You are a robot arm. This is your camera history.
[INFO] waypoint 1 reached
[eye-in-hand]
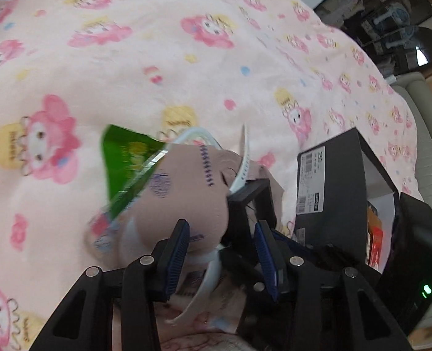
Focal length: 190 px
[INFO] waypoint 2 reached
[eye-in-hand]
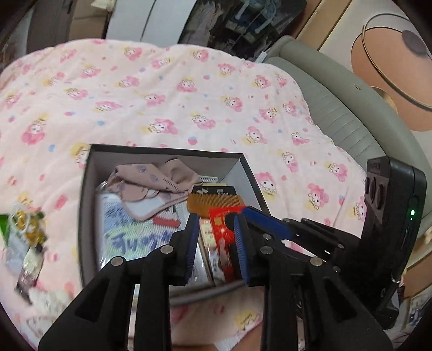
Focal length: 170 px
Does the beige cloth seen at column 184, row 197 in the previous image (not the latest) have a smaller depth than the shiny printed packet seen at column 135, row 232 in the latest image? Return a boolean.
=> true
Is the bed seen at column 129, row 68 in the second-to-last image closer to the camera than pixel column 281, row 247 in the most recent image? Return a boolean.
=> false
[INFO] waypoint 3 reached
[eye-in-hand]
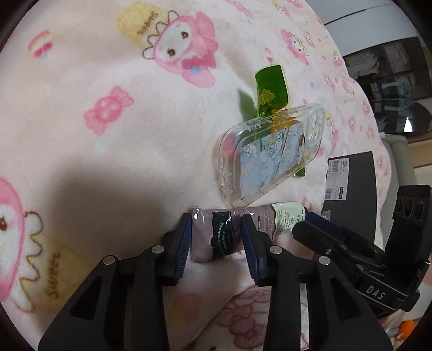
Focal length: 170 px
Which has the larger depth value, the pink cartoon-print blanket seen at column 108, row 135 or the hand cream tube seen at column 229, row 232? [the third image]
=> hand cream tube
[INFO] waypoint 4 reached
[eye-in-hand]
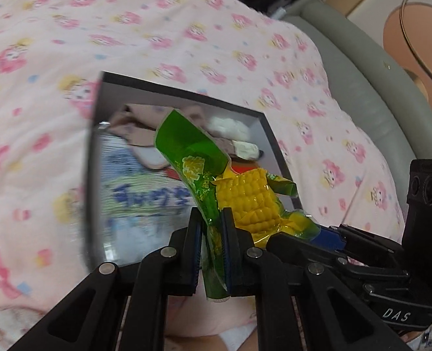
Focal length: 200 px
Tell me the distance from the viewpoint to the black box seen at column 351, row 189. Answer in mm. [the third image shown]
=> 221
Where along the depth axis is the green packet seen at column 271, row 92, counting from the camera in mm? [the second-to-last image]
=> 137
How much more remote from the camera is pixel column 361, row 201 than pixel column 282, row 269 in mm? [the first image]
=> 93
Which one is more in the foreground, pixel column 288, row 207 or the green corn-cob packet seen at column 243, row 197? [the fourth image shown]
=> green corn-cob packet seen at column 243, row 197
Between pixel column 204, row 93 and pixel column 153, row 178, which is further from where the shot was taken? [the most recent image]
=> pixel column 204, row 93
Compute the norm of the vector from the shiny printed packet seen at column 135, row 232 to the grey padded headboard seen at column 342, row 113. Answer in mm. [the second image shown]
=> 998
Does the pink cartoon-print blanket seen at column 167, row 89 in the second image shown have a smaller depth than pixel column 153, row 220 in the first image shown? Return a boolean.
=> false
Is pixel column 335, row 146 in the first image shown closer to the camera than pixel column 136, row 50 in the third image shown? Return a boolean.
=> false
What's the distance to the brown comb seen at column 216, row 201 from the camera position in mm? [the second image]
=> 319
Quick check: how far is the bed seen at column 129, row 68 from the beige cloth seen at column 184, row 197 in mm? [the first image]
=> 159
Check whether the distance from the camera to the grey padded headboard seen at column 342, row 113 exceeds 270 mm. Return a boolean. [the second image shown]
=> true
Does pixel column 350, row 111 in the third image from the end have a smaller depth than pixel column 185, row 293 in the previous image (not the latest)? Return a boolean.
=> false
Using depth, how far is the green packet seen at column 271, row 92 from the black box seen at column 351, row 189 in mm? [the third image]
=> 232
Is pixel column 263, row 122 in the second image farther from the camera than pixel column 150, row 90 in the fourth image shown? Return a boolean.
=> true
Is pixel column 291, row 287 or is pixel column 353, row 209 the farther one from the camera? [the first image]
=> pixel column 353, row 209
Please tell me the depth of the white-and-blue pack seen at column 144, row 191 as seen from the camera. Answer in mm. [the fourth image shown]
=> 245
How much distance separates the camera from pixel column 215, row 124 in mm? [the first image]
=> 216
